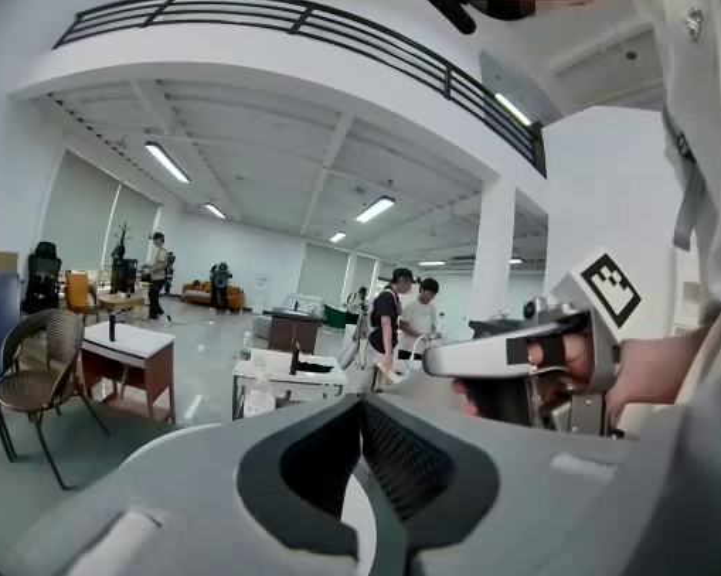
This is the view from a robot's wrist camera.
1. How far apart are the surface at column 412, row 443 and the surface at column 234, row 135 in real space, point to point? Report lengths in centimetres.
320 centimeters.
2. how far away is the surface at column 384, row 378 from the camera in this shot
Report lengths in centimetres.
175 centimeters.
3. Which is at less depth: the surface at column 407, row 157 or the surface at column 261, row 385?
The surface at column 261, row 385.
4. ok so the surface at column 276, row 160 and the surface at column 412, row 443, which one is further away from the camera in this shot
The surface at column 276, row 160.
